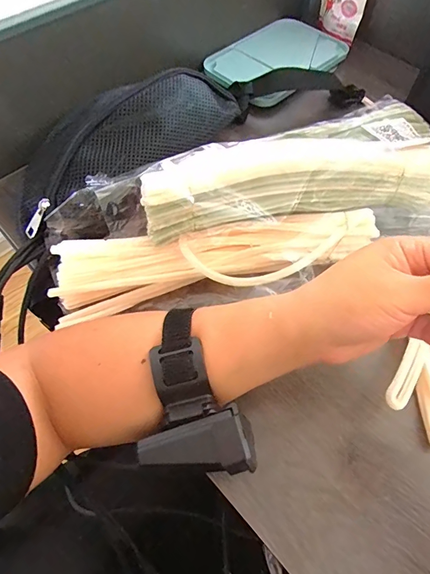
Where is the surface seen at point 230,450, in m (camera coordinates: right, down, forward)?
(0.009, 0.100, 0.227)

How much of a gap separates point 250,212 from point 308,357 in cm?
14.6

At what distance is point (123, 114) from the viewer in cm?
37.0

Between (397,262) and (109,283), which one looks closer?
(397,262)

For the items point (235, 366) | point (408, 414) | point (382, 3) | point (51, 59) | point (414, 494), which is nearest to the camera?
point (235, 366)

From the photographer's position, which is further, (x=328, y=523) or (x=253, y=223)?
(x=253, y=223)

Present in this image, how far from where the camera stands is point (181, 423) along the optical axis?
247mm

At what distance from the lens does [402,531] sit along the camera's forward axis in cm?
26.6

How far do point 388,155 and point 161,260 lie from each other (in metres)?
0.230

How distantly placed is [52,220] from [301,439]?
278 millimetres

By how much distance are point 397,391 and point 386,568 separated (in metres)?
0.120

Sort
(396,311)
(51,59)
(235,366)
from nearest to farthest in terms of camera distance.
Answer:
1. (396,311)
2. (235,366)
3. (51,59)

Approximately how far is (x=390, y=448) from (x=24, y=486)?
273 mm

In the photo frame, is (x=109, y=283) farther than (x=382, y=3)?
No

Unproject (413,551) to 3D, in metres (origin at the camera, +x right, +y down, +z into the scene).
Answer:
(0.140, 0.186, 0.261)

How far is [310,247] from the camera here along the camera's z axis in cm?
35.1

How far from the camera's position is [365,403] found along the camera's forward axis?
1.042 ft

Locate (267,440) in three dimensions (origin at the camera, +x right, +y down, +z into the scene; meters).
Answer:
(0.042, 0.122, 0.297)

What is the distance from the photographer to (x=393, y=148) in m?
0.349

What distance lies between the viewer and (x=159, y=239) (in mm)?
322

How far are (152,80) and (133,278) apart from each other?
20.3 cm

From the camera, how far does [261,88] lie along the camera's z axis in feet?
1.503

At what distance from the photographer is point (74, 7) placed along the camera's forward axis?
375 millimetres
